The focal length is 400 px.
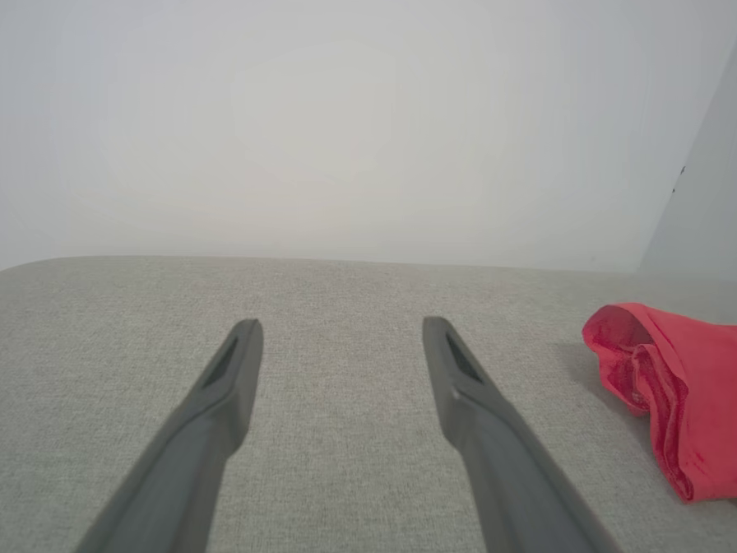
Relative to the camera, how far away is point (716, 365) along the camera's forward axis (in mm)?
285

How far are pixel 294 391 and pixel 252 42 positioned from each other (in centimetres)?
45.2

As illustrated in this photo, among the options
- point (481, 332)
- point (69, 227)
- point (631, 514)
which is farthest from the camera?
point (69, 227)

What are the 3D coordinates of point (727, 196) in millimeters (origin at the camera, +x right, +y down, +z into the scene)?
(645, -144, 727)

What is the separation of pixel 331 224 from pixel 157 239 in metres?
0.269

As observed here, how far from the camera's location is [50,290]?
396mm

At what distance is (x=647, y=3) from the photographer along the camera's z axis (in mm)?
562

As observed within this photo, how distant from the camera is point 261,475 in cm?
23.1

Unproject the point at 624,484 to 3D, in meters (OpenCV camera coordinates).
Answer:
(0.154, 0.125, 0.249)

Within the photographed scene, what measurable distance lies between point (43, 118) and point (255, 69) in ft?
0.975

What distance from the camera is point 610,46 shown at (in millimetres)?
582

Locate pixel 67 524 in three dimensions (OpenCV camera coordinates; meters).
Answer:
(-0.151, 0.126, 0.196)

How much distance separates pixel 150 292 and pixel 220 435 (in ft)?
1.227

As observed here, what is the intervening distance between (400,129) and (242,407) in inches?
22.44

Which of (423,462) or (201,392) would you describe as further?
(423,462)

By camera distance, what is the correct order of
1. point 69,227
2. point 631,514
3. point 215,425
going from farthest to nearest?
1. point 69,227
2. point 631,514
3. point 215,425

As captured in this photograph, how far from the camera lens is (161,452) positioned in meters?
0.065

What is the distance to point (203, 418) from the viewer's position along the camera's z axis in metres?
0.073

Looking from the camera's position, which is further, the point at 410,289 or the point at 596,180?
the point at 596,180

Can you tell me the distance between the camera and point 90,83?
1.641 feet

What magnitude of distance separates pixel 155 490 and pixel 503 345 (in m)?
0.329

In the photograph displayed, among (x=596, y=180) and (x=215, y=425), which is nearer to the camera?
(x=215, y=425)

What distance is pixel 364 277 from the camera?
0.457 meters
